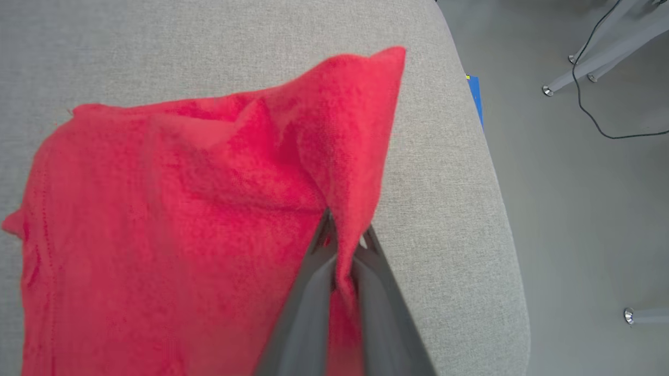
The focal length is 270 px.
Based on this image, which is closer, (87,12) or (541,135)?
(87,12)

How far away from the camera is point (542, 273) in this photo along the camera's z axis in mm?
905

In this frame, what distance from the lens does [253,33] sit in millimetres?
247

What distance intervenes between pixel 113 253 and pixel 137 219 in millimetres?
28

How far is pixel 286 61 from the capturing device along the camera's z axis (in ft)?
0.796

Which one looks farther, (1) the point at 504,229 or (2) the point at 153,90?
(1) the point at 504,229

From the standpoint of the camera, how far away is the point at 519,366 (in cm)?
20.1

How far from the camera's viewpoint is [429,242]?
0.219 metres

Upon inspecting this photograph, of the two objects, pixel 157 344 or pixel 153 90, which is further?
pixel 153 90

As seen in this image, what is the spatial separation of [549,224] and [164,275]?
1232mm

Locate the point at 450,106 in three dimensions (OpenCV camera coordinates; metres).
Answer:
(0.118, -0.083, 0.272)

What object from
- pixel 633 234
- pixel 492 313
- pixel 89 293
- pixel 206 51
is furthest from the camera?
pixel 633 234

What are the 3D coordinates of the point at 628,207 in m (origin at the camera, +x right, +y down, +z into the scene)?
(1.182, 0.079, 1.023)

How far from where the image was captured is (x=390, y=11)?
300 millimetres

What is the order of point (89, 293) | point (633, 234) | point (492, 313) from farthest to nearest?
point (633, 234) → point (492, 313) → point (89, 293)

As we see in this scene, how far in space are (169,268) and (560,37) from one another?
1.829m

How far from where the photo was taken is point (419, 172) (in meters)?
0.237

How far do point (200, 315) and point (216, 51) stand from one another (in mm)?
211

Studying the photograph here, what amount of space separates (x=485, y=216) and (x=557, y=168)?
118.2 cm

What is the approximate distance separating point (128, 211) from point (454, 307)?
0.801ft

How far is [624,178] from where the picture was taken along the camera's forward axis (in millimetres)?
1055

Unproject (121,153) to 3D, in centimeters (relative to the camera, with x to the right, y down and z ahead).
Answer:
(-14.2, -2.3, 17.6)

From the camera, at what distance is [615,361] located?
0.830m
